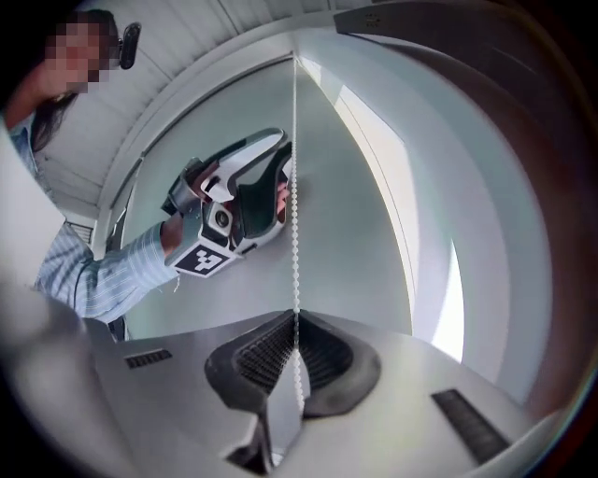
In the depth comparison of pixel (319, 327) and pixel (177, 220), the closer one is pixel (319, 327).
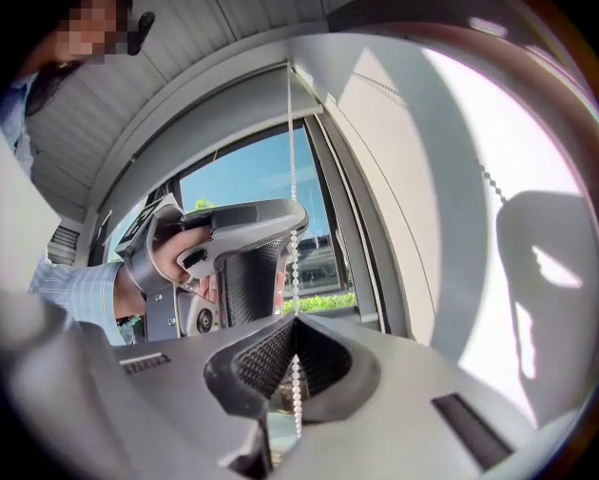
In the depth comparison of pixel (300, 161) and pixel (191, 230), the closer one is pixel (191, 230).
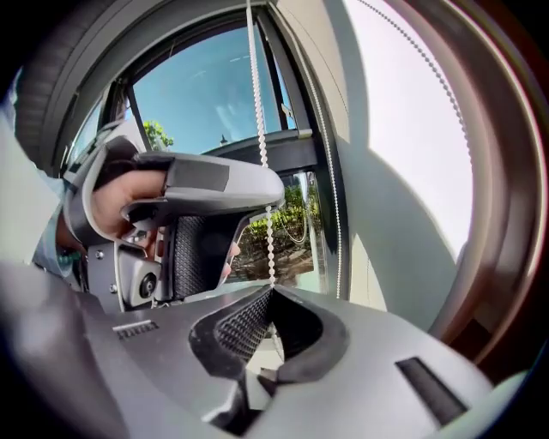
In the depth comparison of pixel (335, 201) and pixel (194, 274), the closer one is pixel (194, 274).
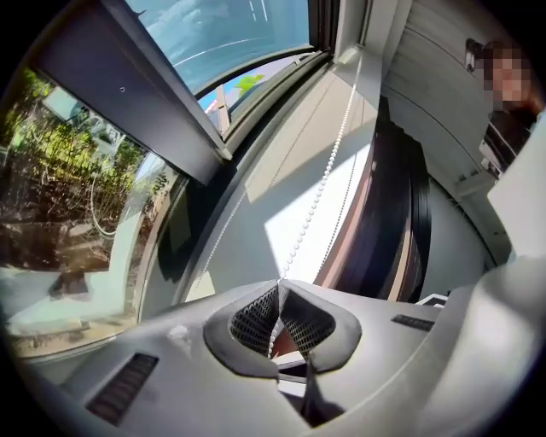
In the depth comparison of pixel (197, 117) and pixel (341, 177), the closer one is pixel (197, 117).
